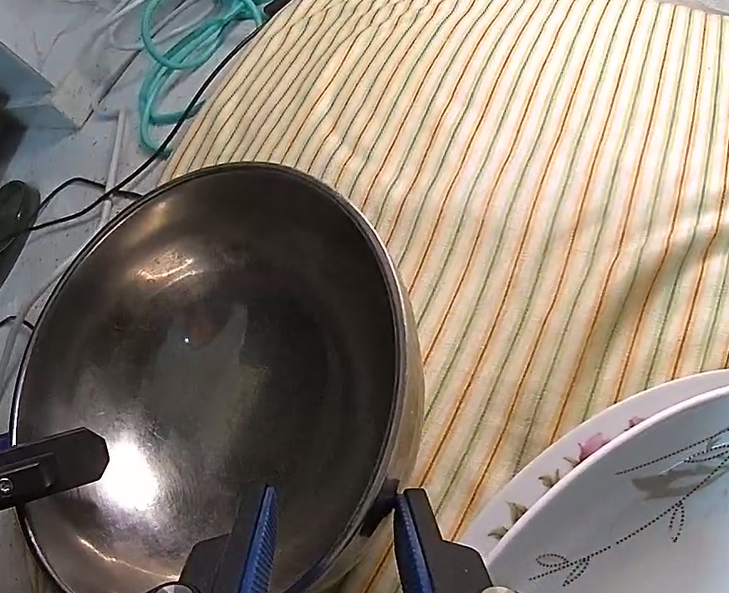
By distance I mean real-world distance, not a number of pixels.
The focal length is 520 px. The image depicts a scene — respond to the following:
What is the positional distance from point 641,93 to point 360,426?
0.192 m

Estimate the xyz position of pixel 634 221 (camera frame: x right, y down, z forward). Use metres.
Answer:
(0.101, -0.031, 0.173)

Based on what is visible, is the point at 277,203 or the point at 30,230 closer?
the point at 277,203

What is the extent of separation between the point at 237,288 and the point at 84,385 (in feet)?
0.230

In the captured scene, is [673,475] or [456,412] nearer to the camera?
[673,475]

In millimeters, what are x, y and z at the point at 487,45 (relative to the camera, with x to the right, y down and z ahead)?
(65, -131, 240)

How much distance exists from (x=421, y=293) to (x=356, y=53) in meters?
0.159

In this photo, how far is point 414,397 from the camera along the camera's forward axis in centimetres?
12.5

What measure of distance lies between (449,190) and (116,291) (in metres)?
0.138

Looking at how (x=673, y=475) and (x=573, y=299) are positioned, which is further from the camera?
(x=573, y=299)

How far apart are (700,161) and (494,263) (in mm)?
101

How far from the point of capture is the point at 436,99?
0.770 ft

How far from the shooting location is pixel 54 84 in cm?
40.3

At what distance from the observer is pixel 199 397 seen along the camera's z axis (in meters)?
0.175

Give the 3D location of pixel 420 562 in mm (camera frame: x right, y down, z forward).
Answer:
(11, 48, 85)

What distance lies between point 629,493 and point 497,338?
0.080m

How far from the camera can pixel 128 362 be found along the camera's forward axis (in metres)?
0.181

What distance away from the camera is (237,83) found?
291mm

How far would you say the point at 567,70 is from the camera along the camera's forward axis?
21.8 centimetres

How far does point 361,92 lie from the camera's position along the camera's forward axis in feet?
0.837

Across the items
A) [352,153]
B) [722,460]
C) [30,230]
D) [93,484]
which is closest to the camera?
[722,460]

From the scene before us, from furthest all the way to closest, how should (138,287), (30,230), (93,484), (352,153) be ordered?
(30,230)
(352,153)
(138,287)
(93,484)

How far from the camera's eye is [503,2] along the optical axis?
0.256 meters
